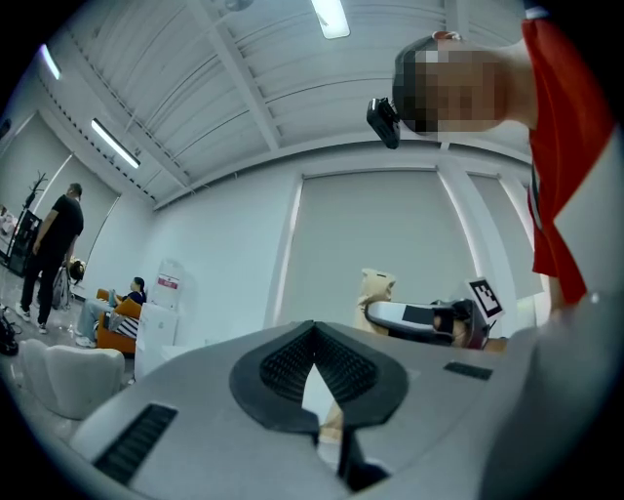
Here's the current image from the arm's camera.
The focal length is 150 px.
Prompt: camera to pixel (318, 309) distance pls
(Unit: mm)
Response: Approximately 1015 mm.

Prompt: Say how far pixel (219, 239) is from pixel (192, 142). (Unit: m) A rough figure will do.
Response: I get 1.67 m.

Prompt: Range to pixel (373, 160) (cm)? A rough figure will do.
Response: Roughly 139 cm.

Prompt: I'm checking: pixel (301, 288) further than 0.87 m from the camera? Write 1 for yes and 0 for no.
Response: 1

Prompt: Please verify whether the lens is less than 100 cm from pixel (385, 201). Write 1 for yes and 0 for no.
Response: 0

